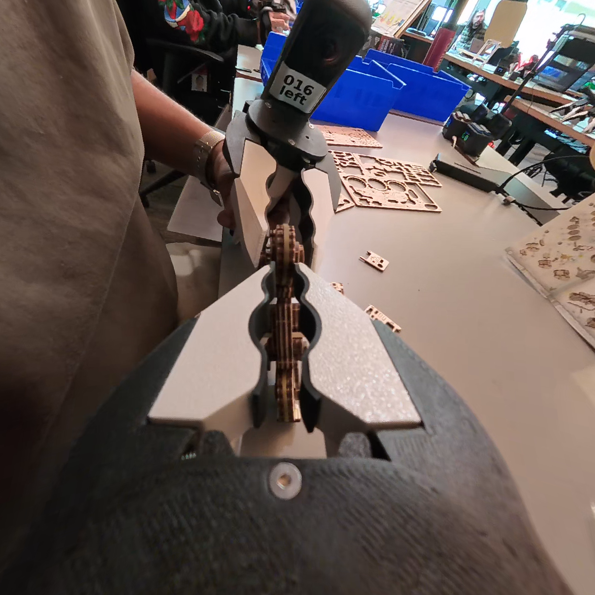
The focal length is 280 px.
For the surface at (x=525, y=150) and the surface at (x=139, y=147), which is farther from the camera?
The surface at (x=525, y=150)
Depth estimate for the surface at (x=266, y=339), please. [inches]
8.6 inches
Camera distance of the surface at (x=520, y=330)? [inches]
13.0 inches
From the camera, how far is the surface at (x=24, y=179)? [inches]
4.2 inches
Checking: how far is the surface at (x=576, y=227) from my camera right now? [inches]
14.6 inches
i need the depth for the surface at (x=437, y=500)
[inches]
2.0 inches
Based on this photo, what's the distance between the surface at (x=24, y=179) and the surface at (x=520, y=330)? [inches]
17.2 inches
